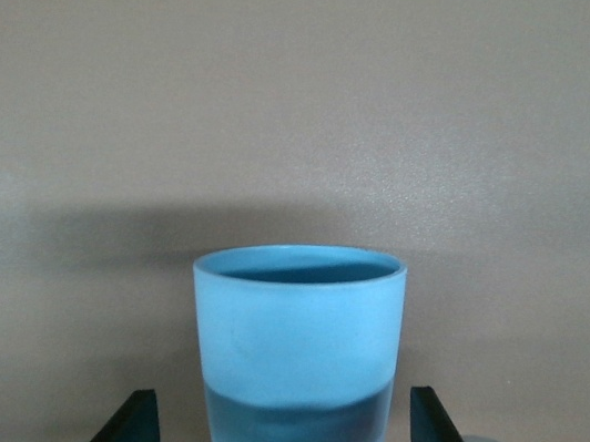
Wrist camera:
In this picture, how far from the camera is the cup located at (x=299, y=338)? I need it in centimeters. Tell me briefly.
Maybe 12.7 centimetres.

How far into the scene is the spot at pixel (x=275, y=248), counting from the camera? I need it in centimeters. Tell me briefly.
Roughly 19.3 centimetres.

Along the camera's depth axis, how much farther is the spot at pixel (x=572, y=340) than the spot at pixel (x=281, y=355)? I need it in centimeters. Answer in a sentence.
The spot at pixel (x=572, y=340) is farther by 6.7 centimetres.

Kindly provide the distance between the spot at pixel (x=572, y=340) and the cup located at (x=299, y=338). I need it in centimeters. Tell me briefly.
approx 15.0 centimetres

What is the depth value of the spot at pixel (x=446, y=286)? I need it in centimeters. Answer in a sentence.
It's 19.6 centimetres away.

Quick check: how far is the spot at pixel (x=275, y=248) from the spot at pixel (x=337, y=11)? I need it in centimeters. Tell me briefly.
approx 11.1 centimetres

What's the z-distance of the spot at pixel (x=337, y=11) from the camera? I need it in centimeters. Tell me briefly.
19.6 centimetres.

